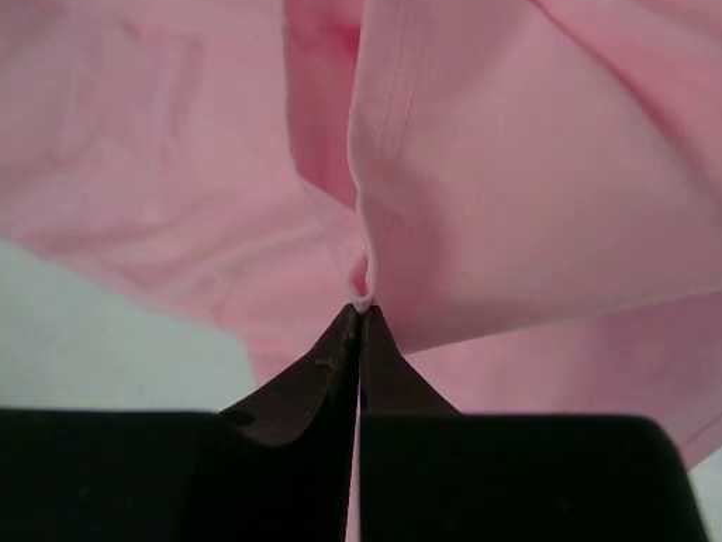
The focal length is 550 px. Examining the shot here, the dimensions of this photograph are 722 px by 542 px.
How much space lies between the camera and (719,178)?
0.17 m

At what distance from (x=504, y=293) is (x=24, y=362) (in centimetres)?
34.5

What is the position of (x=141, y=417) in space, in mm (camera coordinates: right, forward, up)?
(-14, 35, -9)

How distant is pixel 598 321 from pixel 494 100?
91mm

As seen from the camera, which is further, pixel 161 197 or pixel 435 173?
pixel 161 197

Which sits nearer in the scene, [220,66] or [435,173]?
[435,173]

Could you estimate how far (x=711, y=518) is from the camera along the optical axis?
207 mm

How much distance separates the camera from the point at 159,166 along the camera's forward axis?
0.28 meters

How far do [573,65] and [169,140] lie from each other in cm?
19.0

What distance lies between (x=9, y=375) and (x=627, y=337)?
1.337 feet

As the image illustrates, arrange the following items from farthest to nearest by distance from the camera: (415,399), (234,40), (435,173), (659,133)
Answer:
(234,40)
(435,173)
(659,133)
(415,399)

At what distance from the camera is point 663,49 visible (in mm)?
168

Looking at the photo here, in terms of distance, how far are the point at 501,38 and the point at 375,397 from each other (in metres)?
0.15

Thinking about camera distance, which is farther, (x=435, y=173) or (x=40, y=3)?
(x=40, y=3)

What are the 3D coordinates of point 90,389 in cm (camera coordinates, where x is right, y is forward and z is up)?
(-17.3, 36.4, -7.6)

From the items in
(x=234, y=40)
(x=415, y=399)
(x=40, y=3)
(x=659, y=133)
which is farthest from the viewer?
(x=40, y=3)

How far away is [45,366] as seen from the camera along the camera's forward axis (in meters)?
0.38

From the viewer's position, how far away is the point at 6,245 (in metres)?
0.36

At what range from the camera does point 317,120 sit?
218 millimetres

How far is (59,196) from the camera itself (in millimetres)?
322

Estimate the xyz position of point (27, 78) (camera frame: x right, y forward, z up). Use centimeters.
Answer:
(-18.4, 30.6, 10.7)

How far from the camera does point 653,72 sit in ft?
0.56

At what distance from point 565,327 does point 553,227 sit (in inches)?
1.63
